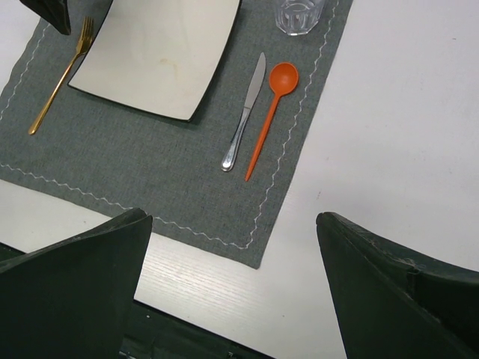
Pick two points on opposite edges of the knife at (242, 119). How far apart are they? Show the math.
Real size ≈ 18.1 cm
Endpoints: (224, 171), (265, 57)
Size in the image = √((265 - 224)² + (171 - 57)²) = 121 px
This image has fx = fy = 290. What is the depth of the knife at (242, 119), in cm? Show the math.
Distance = focal length × real size / size in the image = 290 × 18.1 / 121 = 43.4 cm
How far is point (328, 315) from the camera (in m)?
0.36
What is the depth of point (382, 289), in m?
0.08
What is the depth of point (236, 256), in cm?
38.4
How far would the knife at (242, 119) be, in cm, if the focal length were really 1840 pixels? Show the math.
Distance = focal length × real size / size in the image = 1840 × 18.1 / 121 = 275.2 cm
